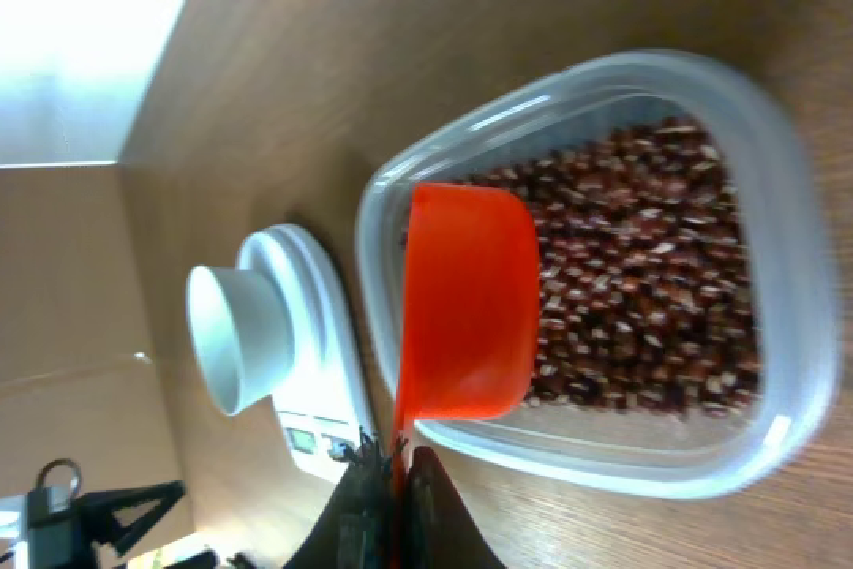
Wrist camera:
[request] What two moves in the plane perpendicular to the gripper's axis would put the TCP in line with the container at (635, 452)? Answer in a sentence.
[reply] Aligning the claw with the container at (635, 452) in the gripper's own frame takes 2.6 inches right and 1.3 inches down.
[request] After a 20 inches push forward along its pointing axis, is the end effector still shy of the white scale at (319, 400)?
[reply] No
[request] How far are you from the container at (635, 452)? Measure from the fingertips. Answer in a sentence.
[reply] The container at (635, 452) is 3.3 inches away.
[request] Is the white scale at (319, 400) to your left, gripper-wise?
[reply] Yes
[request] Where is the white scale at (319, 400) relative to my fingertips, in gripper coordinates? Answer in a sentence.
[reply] Shift 2.8 inches left, 7.3 inches down and 10.3 inches forward.
